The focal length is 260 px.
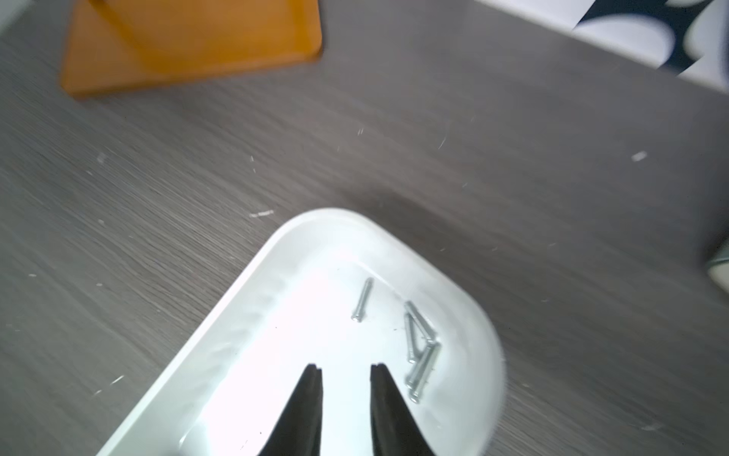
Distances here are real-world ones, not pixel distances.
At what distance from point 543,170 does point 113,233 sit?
0.398 metres

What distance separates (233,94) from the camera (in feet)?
0.872

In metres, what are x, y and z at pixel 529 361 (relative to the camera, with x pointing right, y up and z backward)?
(0.135, -0.096, -0.197)

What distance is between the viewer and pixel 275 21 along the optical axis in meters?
0.279

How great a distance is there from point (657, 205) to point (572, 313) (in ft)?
0.412

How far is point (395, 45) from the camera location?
10.90 inches

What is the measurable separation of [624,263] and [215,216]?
0.357 meters

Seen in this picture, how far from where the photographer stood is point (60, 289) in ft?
0.725

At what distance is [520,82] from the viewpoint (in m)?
0.262

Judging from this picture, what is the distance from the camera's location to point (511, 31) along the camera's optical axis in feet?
0.915

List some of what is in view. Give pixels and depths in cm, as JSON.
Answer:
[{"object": "storage box", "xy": [339, 214], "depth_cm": 15.7}]

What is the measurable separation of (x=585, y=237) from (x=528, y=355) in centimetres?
10.9

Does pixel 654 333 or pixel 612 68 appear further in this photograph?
pixel 612 68

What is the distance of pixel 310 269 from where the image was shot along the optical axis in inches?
8.57

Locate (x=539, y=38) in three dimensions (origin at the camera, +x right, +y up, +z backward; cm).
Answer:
(19.9, 19.2, -27.6)

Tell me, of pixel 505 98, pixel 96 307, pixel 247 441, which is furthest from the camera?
pixel 505 98

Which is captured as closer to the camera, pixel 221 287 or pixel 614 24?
pixel 221 287

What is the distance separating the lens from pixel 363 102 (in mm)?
259
